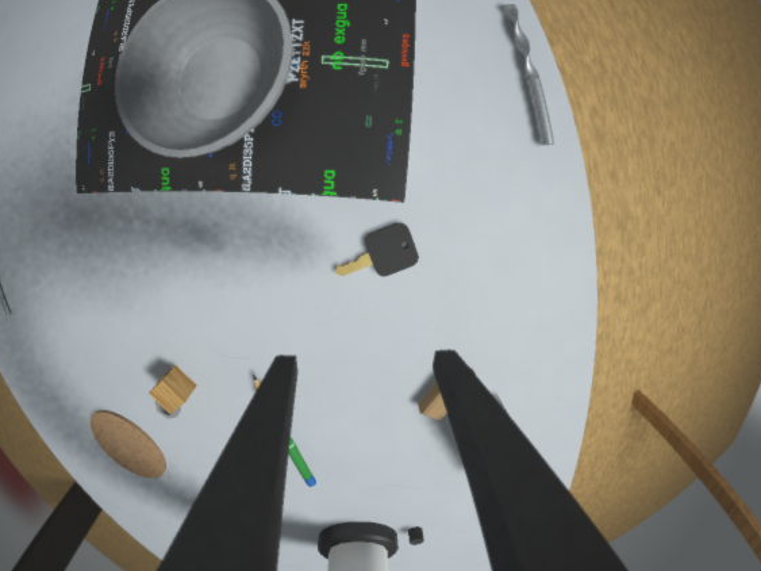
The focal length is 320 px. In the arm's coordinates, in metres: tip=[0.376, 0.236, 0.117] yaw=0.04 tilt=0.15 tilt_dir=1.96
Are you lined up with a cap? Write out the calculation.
Cap: pixel (415, 536)
Going straight down, the gripper lands at: (360, 283)
Error right in the picture ≈ 0.065 m
Error up in the picture ≈ -0.286 m
Picture right, in the arm's axes = (cos(yaw), sin(yaw)) = (cos(0.04), sin(0.04)) = (0.999, 0.040)
Picture up, in the arm's axes = (-sin(yaw), cos(yaw)) = (-0.040, 0.999)
Move = error right * picture right + error up * picture up = 0.065 * (0.999, 0.040) + (-0.286) * (-0.040, 0.999) = (0.076, -0.283) m
Goal = tip + move = (0.376, 0.236) + (0.076, -0.283) = (0.452, -0.047) m
Distance to move = sqrt(0.076^2 + (-0.283)^2) = 0.293 m
Lined up (within 0.02 m)? 0.293 >= 0.02, so no
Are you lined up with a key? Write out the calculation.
Key: pixel (385, 252)
Going straight down, the gripper lands at: (360, 283)
Error right in the picture ≈ 0.014 m
Error up in the picture ≈ 0.019 m
Picture right, in the arm's axes = (cos(yaw), sin(yaw)) = (cos(0.04), sin(0.04)) = (0.999, 0.040)
Picture up, in the arm's axes = (-sin(yaw), cos(yaw)) = (-0.040, 0.999)
Move = error right * picture right + error up * picture up = 0.014 * (0.999, 0.040) + 0.019 * (-0.040, 0.999) = (0.013, 0.020) m
Goal = tip + move = (0.376, 0.236) + (0.013, 0.020) = (0.389, 0.256) m
Distance to move = sqrt(0.013^2 + 0.020^2) = 0.024 m
Lined up (within 0.02 m)? 0.024 >= 0.02, so no
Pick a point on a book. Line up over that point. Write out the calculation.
Book: pixel (319, 106)
Going straight down, the gripper lands at: (360, 283)
Error right in the picture ≈ -0.019 m
Error up in the picture ≈ 0.097 m
Picture right, in the arm's axes = (cos(yaw), sin(yaw)) = (cos(0.04), sin(0.04)) = (0.999, 0.040)
Picture up, in the arm's axes = (-sin(yaw), cos(yaw)) = (-0.040, 0.999)
Move = error right * picture right + error up * picture up = -0.019 * (0.999, 0.040) + 0.097 * (-0.040, 0.999) = (-0.023, 0.096) m
Goal = tip + move = (0.376, 0.236) + (-0.023, 0.096) = (0.353, 0.332) m
Distance to move = sqrt((-0.023)^2 + 0.096^2) = 0.099 m
Lined up to begin with (within 0.02 m)? 0.099 >= 0.02, so no
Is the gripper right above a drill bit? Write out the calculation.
Drill bit: pixel (531, 79)
Going straight down, the gripper lands at: (360, 283)
Error right in the picture ≈ 0.104 m
Error up in the picture ≈ 0.128 m
Picture right, in the arm's axes = (cos(yaw), sin(yaw)) = (cos(0.04), sin(0.04)) = (0.999, 0.040)
Picture up, in the arm's axes = (-sin(yaw), cos(yaw)) = (-0.040, 0.999)
Move = error right * picture right + error up * picture up = 0.104 * (0.999, 0.040) + 0.128 * (-0.040, 0.999) = (0.099, 0.132) m
Goal = tip + move = (0.376, 0.236) + (0.099, 0.132) = (0.475, 0.368) m
Distance to move = sqrt(0.099^2 + 0.132^2) = 0.165 m
Lined up (within 0.02 m)? 0.165 >= 0.02, so no
